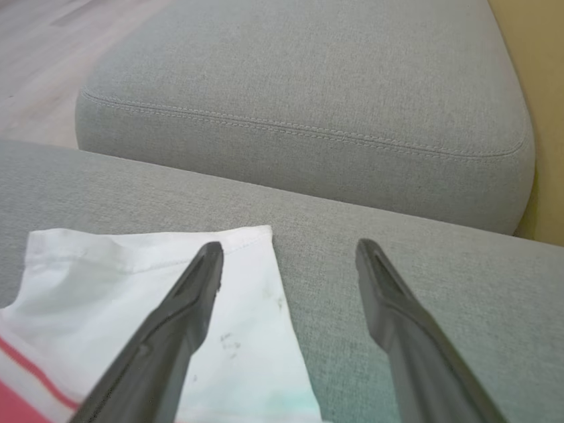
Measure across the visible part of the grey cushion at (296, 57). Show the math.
Physical size ≈ 48.4 cm
Edge pixels: (141, 27), (524, 103)
Apparent size = √((524 - 141)² + (103 - 27)²) = 390 px
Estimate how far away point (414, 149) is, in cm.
32.0
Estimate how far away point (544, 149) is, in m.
0.362
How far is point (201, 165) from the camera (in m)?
0.374
